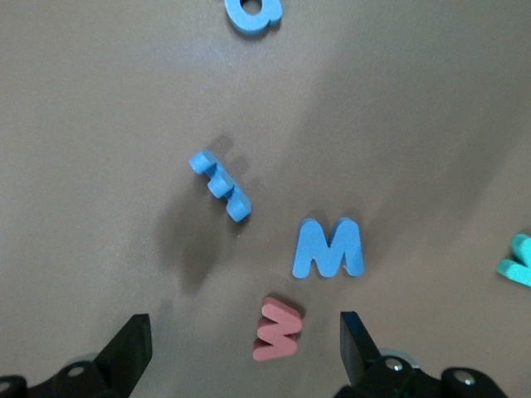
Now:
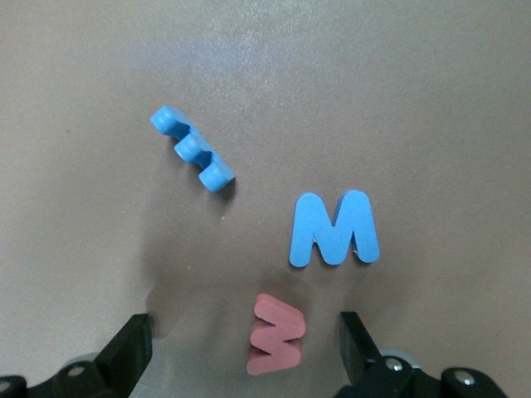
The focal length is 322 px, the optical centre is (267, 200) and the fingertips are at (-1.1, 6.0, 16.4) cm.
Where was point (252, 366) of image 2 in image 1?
[257, 354]
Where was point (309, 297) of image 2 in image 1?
[307, 300]
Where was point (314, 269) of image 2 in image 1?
[311, 279]
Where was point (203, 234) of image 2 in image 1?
[221, 248]
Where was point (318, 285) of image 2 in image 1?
[314, 292]
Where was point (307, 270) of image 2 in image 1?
[306, 280]
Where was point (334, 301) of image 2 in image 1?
[327, 304]
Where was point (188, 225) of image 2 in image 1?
[209, 240]
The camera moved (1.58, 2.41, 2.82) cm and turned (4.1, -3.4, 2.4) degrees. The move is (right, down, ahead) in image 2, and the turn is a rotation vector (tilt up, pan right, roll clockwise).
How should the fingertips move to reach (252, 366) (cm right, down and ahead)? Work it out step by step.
Same point in image 1: (257, 354)
Lens distortion: small
With the camera's turn undone = (257, 354) rotated by (-4.1, 3.4, -2.4) degrees = (283, 383)
Parallax in x = 283 - 252 = 31 px
Pixels from centre = 283 - 267 = 16 px
Depth = (focal length * move right - pixels from centre * move ahead) / parallax = (322 * 1.58 - 16 * 2.82) / 31 = (508.76 - 45.12) / 31 = 463.64 / 31 = 15.0 cm
Right of the camera = (x - centre x) * depth / focal length = (252 - 267) * 15.0 / 322 = -0.7 cm
Down from the camera = (y - centre y) * depth / focal length = (366 - 200) * 15.0 / 322 = 7.7 cm
From the fingertips = (right, down, depth) - fingertips = (-0.7, 7.7, 15.0) - (-1.1, 6.0, 16.4) = (0.4, 1.7, -1.4) cm
Between the fingers? maybe
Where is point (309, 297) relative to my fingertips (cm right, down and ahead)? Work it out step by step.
Same point in image 1: (307, 300)
Lens distortion: small
With the camera's turn undone = (307, 300) rotated by (-4.1, 3.4, -2.4) degrees = (333, 325)
Parallax in y = 325 - 297 = 28 px
Pixels from centre = 325 - 200 = 125 px
Depth = (focal length * move down - pixels from centre * move ahead) / parallax = (322 * 2.41 - 125 * 2.82) / 28 = (776.02 - 352.5) / 28 = 423.52 / 28 = 15.1 cm
Right of the camera = (x - centre x) * depth / focal length = (309 - 267) * 15.1 / 322 = 2.0 cm
Down from the camera = (y - centre y) * depth / focal length = (297 - 200) * 15.1 / 322 = 4.5 cm
From the fingertips = (right, down, depth) - fingertips = (2.0, 4.5, 15.1) - (-1.1, 6.0, 16.4) = (3.1, -1.5, -1.3) cm
Between the fingers? maybe
